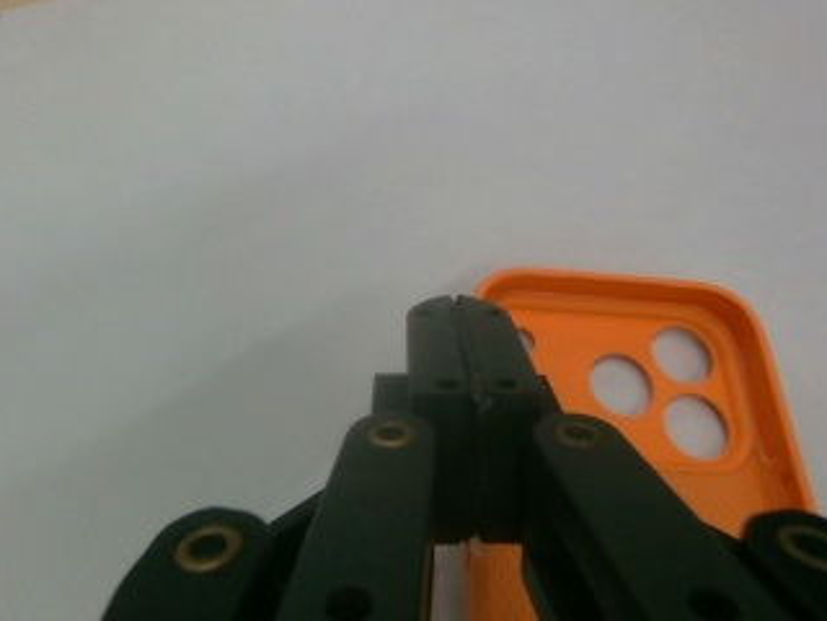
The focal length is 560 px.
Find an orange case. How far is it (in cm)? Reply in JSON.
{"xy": [590, 316], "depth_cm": 15.3}
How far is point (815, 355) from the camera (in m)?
0.158
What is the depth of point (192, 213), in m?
0.161
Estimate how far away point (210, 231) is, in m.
0.159
